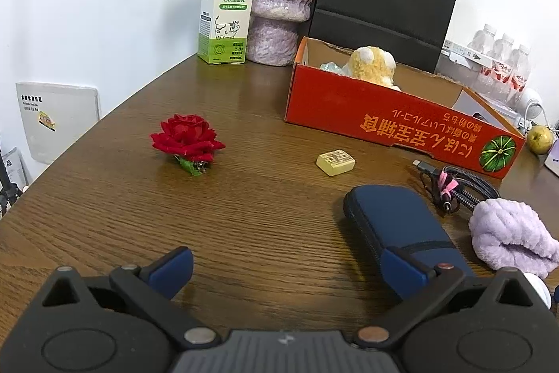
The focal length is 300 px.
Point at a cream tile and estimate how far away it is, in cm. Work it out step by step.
Location: (335, 162)
Endpoints: (318, 168), (352, 157)
Apparent size = sqrt((352 - 318)^2 + (168 - 157)^2) = 36 px
Actual size: about 3.4 cm
Distance from the camera = focal length * actual size / apparent size = 300 * 3.4 / 36 = 28.3 cm
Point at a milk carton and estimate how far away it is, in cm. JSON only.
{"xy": [225, 2], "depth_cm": 42.4}
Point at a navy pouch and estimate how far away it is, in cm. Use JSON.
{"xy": [400, 225], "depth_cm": 18.2}
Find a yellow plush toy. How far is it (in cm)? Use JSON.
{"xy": [372, 64], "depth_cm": 33.5}
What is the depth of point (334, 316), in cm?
15.1
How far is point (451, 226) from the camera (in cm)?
23.5
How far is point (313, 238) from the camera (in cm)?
19.9
